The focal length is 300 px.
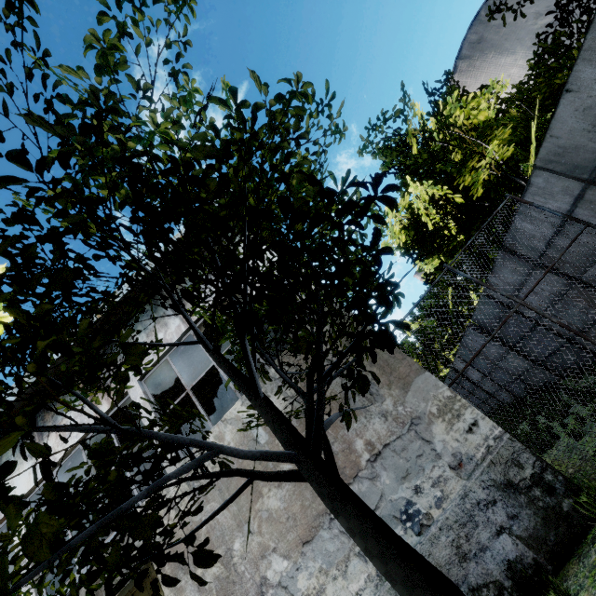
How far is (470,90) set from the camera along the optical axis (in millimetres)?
68750

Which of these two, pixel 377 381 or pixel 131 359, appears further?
pixel 377 381

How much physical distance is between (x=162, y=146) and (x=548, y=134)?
246 inches

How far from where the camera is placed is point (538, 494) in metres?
4.45

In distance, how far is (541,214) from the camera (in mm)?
6637

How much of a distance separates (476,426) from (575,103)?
533 centimetres

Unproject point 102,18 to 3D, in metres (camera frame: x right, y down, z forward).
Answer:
(-1.76, -2.53, 2.69)

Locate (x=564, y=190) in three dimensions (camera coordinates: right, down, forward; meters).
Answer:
(5.25, -2.11, 5.86)

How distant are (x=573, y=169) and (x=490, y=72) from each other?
83.2 meters

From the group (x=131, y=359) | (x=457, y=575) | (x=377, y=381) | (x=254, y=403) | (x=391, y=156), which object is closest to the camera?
(x=131, y=359)

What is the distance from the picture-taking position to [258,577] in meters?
5.20

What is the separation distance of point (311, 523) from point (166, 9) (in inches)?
295

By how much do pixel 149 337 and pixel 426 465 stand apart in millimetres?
7467

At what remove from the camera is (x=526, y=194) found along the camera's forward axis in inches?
257

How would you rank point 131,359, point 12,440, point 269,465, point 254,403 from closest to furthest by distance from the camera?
point 12,440
point 131,359
point 254,403
point 269,465

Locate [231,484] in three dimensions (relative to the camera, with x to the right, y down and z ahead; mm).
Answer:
(-1343, 3767, 6012)

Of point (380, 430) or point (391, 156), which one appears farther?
point (391, 156)

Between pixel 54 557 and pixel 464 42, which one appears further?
pixel 464 42

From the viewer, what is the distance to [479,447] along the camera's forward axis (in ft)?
16.1

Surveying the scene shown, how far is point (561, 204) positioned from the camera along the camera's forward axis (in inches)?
241

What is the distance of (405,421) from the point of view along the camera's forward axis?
214 inches

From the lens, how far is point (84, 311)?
424 centimetres

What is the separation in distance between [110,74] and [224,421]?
6.19 m
